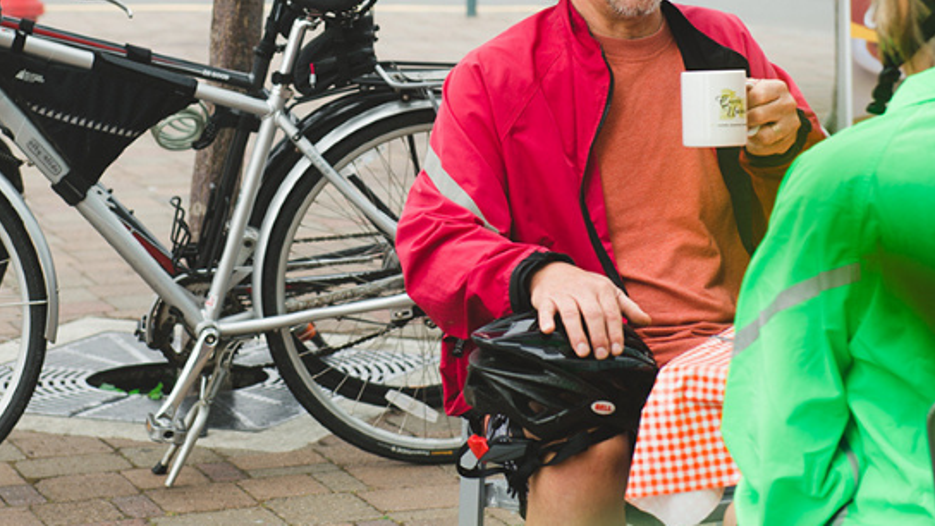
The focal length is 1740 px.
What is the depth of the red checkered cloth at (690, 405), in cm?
232.0
